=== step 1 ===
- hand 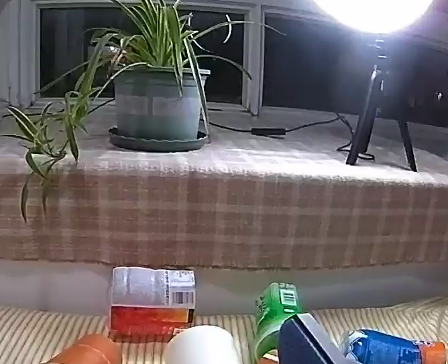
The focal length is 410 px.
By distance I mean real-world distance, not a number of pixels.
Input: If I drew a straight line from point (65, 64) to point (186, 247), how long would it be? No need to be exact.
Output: My estimate is 86 centimetres.
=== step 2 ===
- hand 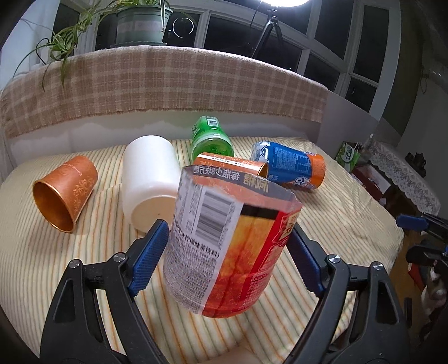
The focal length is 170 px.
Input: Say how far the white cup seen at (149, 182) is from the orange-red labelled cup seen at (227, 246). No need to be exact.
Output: Best guess: 10 centimetres.
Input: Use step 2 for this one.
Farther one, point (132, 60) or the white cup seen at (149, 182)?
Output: Point (132, 60) is the farther one.
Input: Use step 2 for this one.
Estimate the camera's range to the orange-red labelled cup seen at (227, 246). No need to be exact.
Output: That's 7 centimetres.
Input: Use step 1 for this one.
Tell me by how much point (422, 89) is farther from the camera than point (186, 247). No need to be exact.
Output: I'd say 89 centimetres.
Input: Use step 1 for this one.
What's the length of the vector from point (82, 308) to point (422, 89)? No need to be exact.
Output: 139 centimetres or so.
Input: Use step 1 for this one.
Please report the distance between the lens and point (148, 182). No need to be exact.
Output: About 48 centimetres from the camera.
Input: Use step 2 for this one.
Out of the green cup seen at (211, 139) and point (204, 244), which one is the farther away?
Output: The green cup seen at (211, 139).
